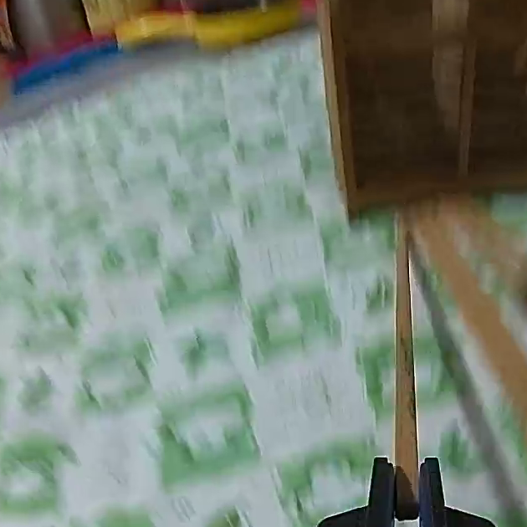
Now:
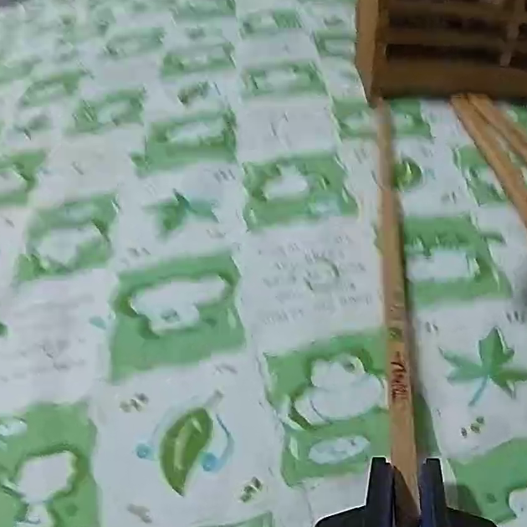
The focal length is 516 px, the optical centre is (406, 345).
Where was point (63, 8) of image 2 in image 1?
[74, 131]
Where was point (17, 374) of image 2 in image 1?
[90, 490]
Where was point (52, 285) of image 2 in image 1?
[108, 420]
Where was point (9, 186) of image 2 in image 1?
[57, 328]
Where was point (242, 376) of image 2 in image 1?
[260, 485]
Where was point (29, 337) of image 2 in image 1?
[96, 461]
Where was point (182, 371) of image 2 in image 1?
[217, 483]
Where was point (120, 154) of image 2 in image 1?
[145, 295]
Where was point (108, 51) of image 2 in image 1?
[121, 183]
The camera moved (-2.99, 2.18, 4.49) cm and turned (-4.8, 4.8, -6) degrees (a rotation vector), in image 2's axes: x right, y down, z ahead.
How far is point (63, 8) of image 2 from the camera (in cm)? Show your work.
Match in image 1: (74, 131)
Lens distortion: too large to triangulate
Depth by eye ≈ 31.6 cm
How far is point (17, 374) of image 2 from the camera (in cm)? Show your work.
Match in image 1: (90, 490)
Lens distortion: too large to triangulate
Depth by eye ≈ 13.0 cm
